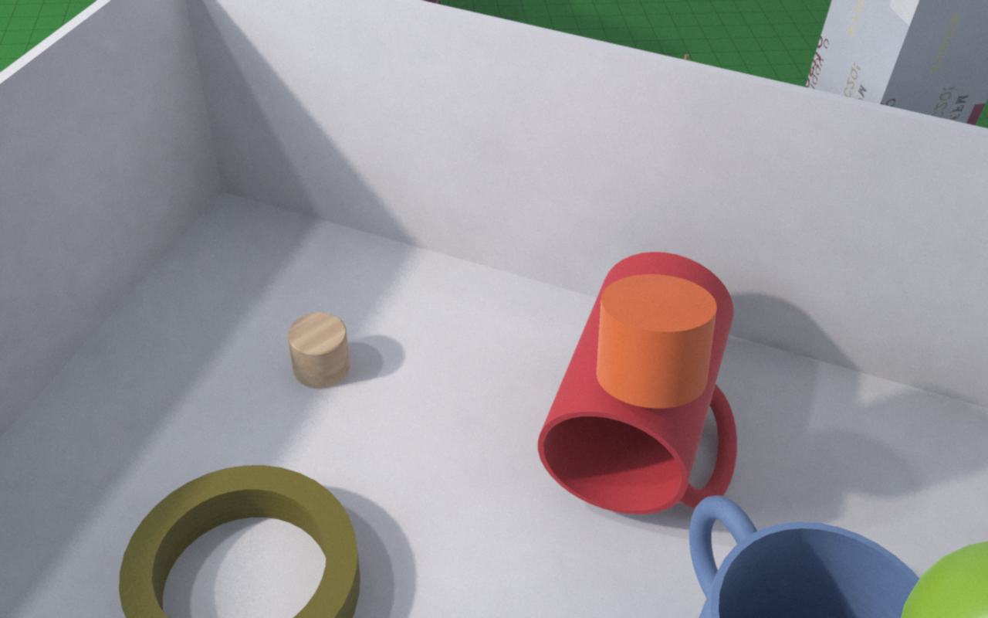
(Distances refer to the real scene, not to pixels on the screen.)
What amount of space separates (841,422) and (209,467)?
0.34 metres

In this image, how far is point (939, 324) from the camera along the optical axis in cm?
53.2

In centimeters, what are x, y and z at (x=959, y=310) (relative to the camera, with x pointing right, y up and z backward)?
(24.4, -0.1, -52.2)

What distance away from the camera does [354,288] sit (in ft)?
1.98

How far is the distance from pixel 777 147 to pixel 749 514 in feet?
0.60

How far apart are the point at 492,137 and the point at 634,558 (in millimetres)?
237

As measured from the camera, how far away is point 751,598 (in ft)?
1.42

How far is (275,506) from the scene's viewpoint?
480 mm

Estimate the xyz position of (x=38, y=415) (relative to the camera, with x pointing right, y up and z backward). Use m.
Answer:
(-0.240, -0.056, -0.526)

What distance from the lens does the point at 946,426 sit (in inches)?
21.60

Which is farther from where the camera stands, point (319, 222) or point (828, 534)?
point (319, 222)

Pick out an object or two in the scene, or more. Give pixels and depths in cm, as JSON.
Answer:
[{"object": "mug", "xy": [794, 569], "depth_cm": 41.6}]

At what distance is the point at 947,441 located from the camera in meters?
0.54

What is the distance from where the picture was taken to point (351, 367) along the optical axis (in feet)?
1.83

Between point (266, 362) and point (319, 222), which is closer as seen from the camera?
point (266, 362)

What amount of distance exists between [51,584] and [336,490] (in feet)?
0.45

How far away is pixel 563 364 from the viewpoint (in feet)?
1.86

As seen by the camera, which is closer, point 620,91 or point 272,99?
point 620,91
